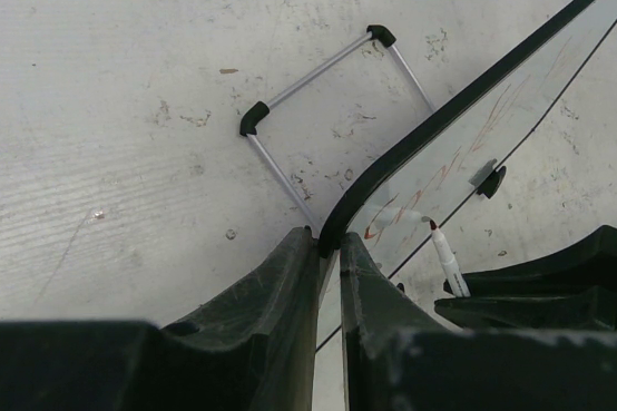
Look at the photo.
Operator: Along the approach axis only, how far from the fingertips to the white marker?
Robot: 0.085 meters
